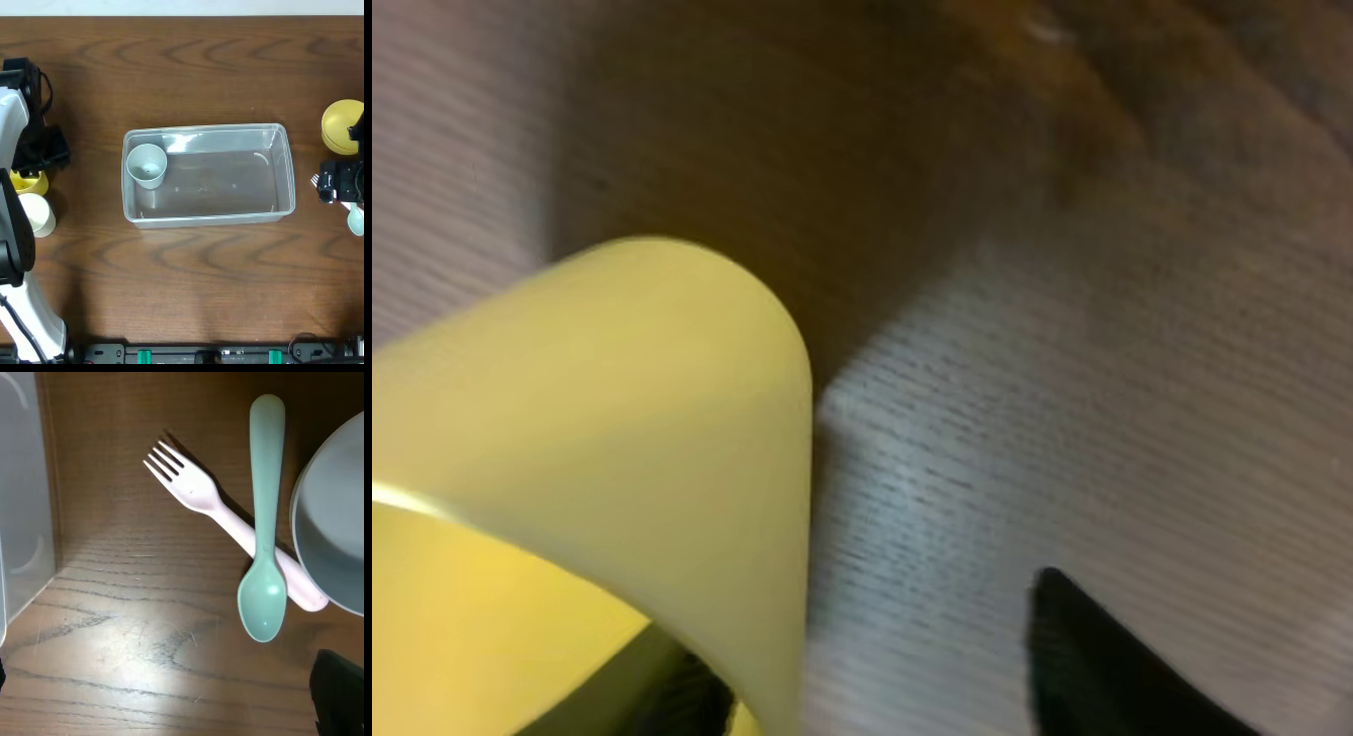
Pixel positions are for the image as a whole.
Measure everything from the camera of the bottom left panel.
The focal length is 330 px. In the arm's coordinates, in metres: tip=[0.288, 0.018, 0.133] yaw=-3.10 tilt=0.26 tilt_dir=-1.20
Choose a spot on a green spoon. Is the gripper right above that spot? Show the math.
Green spoon: pixel (264, 525)
Spot straight below the gripper: (170, 564)
Offset right in the picture ≈ 0.063 m
Offset up in the picture ≈ 0.030 m
Picture right, in the arm's axes = (cos(yaw), sin(yaw)) = (cos(-3.10), sin(-3.10)) = (-0.999, -0.042)
Picture up, in the arm's axes = (-sin(yaw), cos(yaw)) = (0.042, -0.999)
Move = offset right × picture right + offset up × picture up = 0.063 × (-0.999, -0.042) + 0.030 × (0.042, -0.999) = (-0.062, -0.033) m
New position = tip + move = (0.288, 0.018) + (-0.062, -0.033) = (0.226, -0.015) m
Distance to move = √((-0.062)² + (-0.033)²) = 0.070 m
Lined up (within 0.02 m)? 0.070 ≥ 0.02, so no
